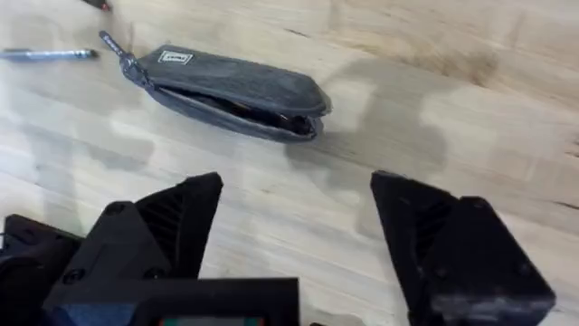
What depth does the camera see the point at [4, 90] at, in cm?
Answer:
It's 47.8 centimeters away.
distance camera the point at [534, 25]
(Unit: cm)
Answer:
It's about 37.4 centimeters away.
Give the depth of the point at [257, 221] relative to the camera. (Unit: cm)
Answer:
Looks like 46.6 centimeters.
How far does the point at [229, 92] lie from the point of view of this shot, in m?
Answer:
About 0.335 meters from the camera.
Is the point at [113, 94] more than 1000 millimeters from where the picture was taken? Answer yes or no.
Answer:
no
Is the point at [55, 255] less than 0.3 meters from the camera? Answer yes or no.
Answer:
no
